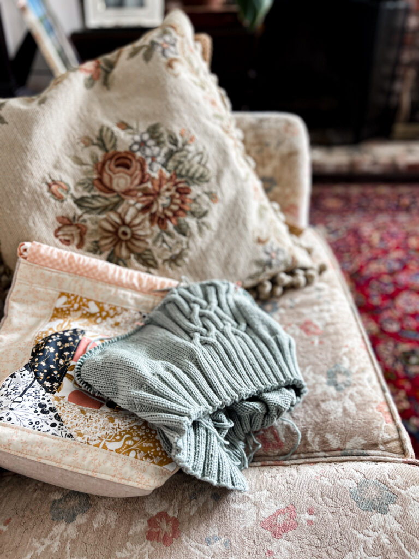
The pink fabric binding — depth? 78.2 cm
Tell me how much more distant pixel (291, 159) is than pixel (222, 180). 17.3 cm
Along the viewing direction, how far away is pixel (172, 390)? 66.9 cm
